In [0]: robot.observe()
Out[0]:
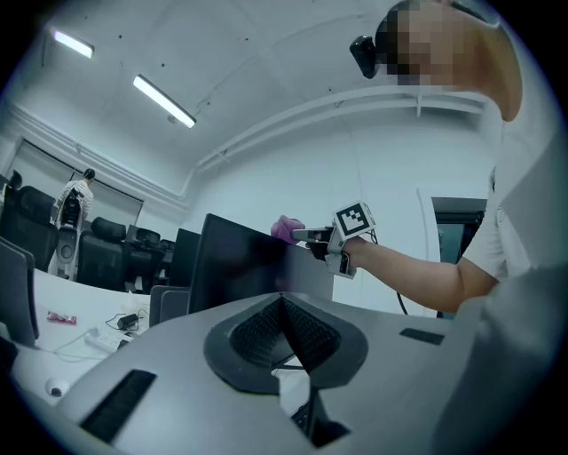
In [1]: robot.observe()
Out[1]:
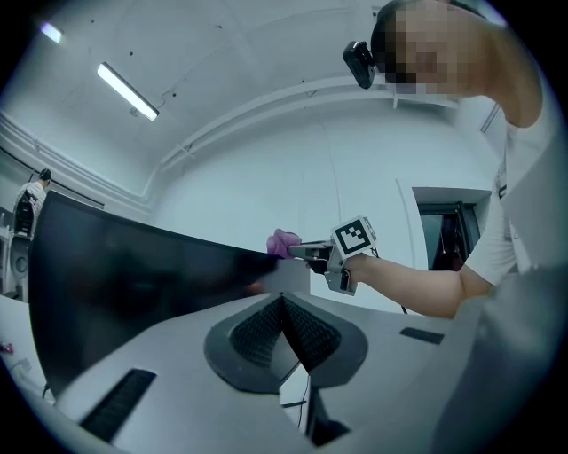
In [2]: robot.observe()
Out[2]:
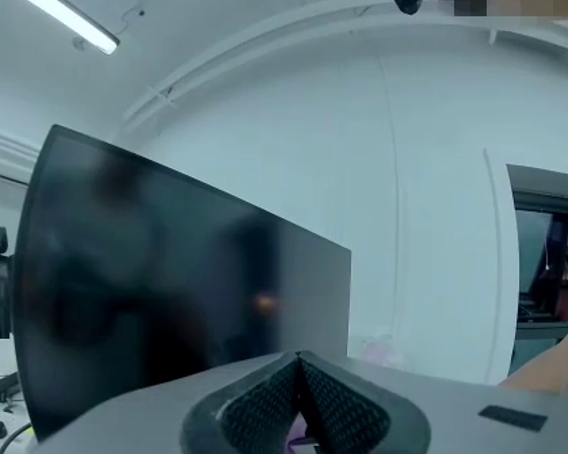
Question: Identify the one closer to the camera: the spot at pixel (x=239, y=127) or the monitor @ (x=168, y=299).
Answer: The monitor @ (x=168, y=299)

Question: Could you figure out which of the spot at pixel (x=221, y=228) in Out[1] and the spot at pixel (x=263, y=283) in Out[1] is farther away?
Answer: The spot at pixel (x=221, y=228) in Out[1]

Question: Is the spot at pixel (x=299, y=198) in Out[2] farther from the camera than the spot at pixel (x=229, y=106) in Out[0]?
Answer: Nope

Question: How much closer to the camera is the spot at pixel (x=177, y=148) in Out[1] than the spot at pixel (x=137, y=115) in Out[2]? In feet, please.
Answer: 1.9 feet

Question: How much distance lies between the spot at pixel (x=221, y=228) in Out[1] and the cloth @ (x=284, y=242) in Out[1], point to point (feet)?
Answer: ~4.2 feet

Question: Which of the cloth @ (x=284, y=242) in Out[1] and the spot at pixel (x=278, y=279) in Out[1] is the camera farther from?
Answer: The cloth @ (x=284, y=242) in Out[1]

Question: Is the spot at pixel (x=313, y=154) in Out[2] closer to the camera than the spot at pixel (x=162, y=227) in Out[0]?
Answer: Yep

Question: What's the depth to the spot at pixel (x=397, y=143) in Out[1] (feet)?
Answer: ~3.1 feet

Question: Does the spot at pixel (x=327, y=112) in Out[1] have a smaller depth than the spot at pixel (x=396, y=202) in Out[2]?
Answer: Nope

